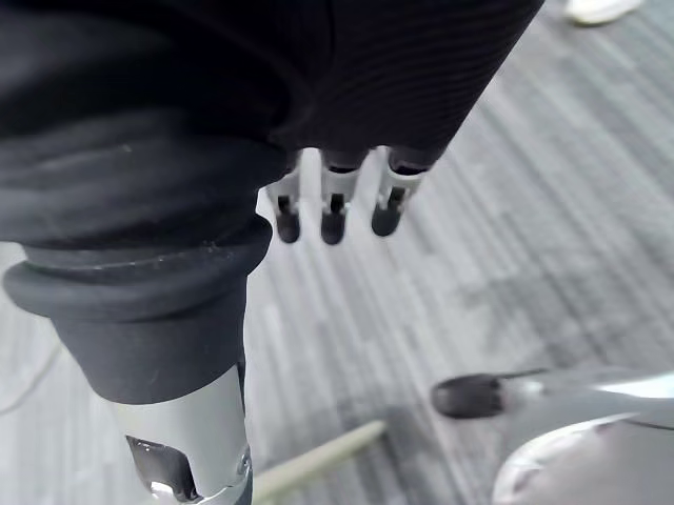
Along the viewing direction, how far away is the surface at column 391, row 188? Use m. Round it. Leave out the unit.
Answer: 0.15
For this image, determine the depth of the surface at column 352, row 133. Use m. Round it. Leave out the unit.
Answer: 0.09
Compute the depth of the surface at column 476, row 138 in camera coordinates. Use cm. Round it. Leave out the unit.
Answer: 65
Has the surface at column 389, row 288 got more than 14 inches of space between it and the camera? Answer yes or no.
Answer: Yes
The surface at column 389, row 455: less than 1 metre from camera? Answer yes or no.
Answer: Yes
